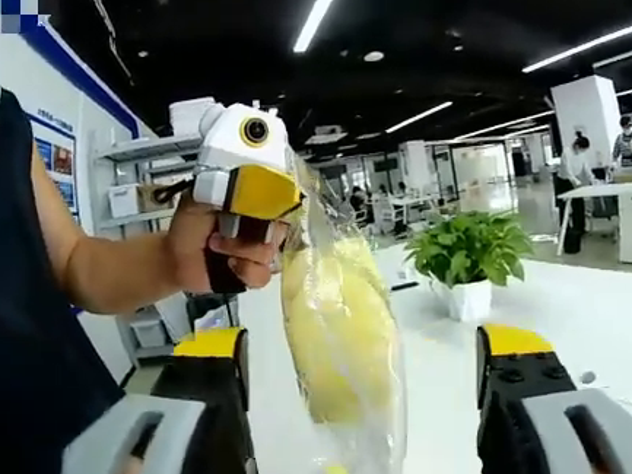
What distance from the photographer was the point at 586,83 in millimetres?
3224

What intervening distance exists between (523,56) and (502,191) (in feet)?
10.05

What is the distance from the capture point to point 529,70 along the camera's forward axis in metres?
3.14

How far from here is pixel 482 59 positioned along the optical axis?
3103 mm

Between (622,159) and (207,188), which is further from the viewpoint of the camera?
(622,159)

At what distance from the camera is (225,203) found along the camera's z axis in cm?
17.2

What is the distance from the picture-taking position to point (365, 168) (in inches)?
251.25

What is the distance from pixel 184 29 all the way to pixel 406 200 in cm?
487.0

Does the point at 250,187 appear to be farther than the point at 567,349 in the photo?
No

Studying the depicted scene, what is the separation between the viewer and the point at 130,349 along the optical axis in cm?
221.5

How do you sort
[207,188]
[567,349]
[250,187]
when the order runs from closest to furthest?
1. [250,187]
2. [207,188]
3. [567,349]

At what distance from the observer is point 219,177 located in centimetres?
17.8

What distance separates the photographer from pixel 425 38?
271.8 centimetres

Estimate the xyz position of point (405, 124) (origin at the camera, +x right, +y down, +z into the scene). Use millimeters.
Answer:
(1733, -2211, 5598)

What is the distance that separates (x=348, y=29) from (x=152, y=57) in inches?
81.27

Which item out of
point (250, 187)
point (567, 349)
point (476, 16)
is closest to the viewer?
point (250, 187)

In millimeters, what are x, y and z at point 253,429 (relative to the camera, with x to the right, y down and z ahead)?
(-143, 400, 538)

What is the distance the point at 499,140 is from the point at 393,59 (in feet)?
11.29

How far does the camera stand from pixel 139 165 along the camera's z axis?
123.15 inches

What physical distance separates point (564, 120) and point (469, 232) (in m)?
5.47

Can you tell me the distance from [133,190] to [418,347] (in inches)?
89.46

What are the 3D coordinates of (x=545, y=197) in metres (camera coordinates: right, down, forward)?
(4.498, -0.653, 4.828)

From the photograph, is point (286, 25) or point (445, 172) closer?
point (286, 25)
